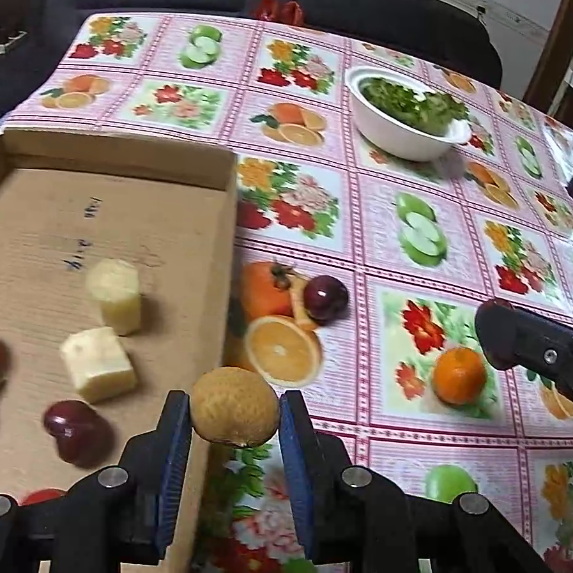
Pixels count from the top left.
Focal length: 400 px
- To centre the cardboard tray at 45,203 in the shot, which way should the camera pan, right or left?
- Left
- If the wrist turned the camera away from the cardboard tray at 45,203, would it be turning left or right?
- Right
